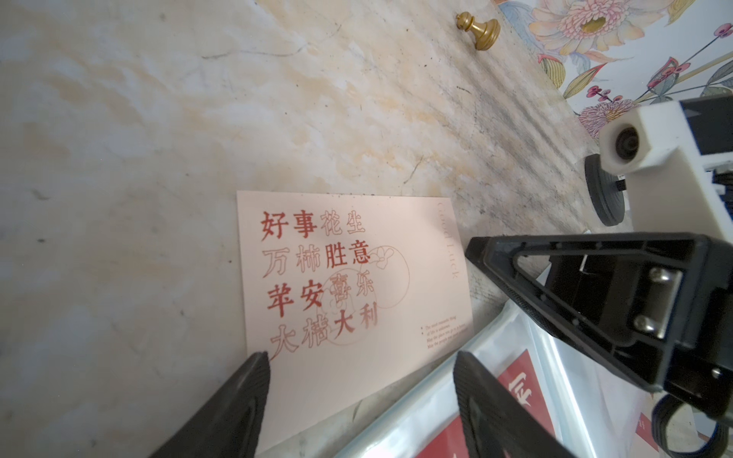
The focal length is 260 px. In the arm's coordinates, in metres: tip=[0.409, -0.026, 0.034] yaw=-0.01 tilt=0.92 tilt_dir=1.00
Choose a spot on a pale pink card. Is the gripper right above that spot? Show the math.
Pale pink card: at (355, 279)
Spot straight below the gripper: (331, 356)
Error right in the picture ≈ 0.012 m
Error up in the picture ≈ 0.032 m
Picture right, in the arm's axes = (cos(yaw), sin(yaw)) = (cos(-0.01), sin(-0.01)) = (1.000, -0.010)
Picture up, in the arm's axes = (-sin(yaw), cos(yaw)) = (0.010, 1.000)
Move = error right × picture right + error up × picture up = 0.012 × (1.000, -0.010) + 0.032 × (0.010, 1.000) = (0.012, 0.032) m
New position = tip + move = (0.409, -0.026) + (0.012, 0.032) = (0.421, 0.006) m
Length of the move = √(0.012² + 0.032²) = 0.034 m
Lined up (within 0.02 m)? 0.034 ≥ 0.02, so no
